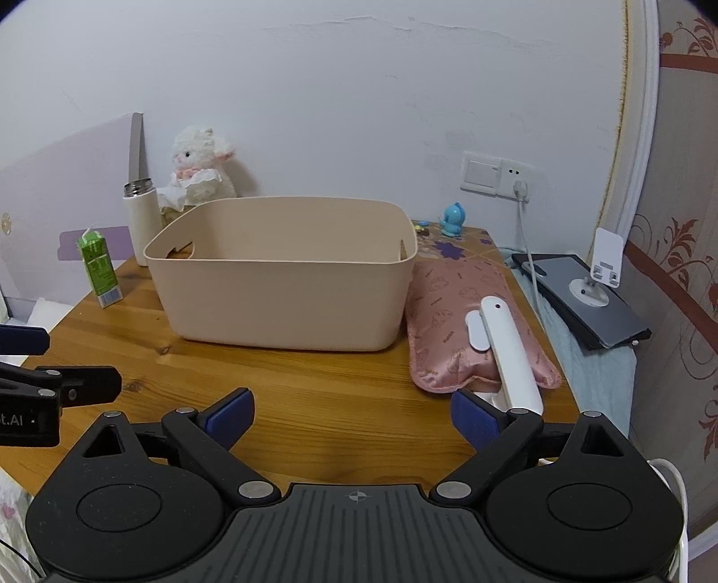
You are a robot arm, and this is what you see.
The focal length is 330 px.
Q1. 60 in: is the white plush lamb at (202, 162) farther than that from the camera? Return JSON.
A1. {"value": false}

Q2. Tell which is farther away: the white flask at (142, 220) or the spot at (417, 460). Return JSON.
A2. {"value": "white flask at (142, 220)"}

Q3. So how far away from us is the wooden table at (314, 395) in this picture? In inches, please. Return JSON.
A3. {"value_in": 12.3}

